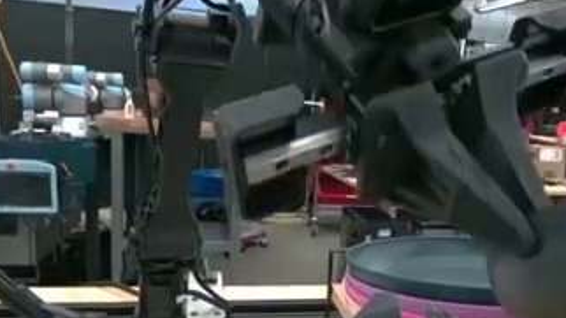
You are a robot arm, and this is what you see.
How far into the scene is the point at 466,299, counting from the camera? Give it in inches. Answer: ~12.7 inches
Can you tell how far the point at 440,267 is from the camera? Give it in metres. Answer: ~0.396 metres
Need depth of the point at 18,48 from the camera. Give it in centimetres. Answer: ~376.4 centimetres
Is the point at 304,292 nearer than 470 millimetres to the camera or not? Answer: no
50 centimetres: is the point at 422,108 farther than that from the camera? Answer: no
